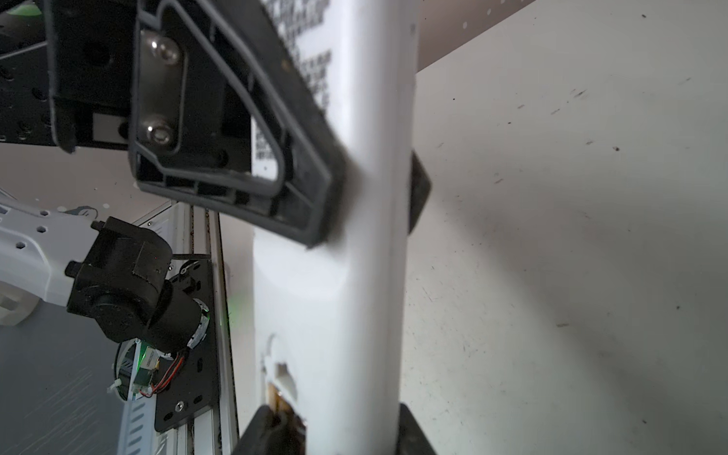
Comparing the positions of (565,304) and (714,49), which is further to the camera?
(714,49)

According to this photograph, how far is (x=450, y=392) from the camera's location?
0.26 m

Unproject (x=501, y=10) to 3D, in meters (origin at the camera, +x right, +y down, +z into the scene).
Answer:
(0.254, -0.382, 0.649)

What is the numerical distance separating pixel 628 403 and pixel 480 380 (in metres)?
0.09

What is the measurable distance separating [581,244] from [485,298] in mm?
93

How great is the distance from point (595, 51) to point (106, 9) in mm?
542

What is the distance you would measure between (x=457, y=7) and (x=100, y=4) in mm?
664

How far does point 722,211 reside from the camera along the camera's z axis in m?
0.29

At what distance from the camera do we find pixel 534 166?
372 millimetres

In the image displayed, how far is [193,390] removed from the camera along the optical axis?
1.054 ft

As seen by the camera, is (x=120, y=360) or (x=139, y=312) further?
(x=120, y=360)

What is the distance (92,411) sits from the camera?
1.160 ft

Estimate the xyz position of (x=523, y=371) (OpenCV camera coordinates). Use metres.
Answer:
(0.118, 0.101, 0.258)

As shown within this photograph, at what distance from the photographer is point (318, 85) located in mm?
62

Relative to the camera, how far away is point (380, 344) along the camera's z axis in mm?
64

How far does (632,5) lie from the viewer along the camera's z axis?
48.9cm

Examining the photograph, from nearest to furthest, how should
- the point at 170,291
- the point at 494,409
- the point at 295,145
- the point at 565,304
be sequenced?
the point at 295,145
the point at 494,409
the point at 565,304
the point at 170,291

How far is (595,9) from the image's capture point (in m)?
0.51

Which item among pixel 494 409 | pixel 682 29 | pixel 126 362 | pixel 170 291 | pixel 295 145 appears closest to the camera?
pixel 295 145

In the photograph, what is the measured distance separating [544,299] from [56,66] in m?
0.32

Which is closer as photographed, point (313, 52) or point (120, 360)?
point (313, 52)

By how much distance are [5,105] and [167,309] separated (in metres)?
0.23

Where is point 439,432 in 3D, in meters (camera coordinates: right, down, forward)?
(0.054, 0.143, 0.249)
